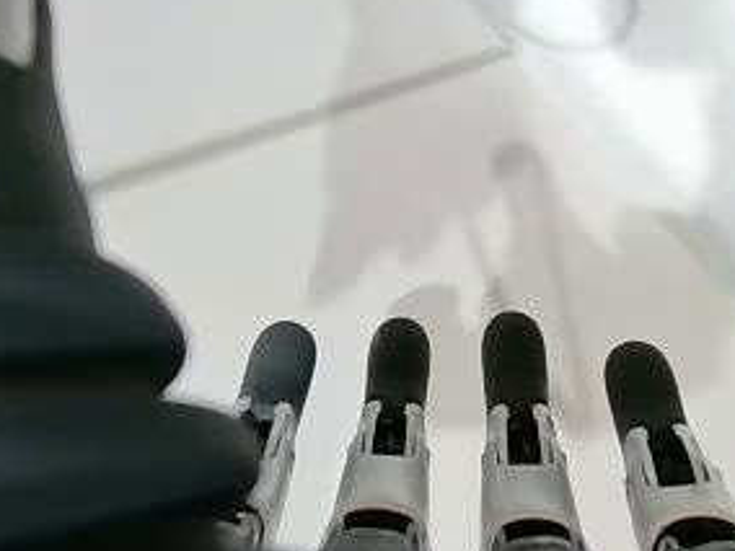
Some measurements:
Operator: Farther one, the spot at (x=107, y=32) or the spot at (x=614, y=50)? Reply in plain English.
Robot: The spot at (x=614, y=50) sits farther back.
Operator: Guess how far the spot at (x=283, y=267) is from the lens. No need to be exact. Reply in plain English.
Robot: Roughly 8 in.
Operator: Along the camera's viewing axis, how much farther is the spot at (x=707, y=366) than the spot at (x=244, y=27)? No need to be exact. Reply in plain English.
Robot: By about 6 in.
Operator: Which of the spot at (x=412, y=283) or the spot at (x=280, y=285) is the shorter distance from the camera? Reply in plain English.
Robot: The spot at (x=280, y=285) is the nearer one.
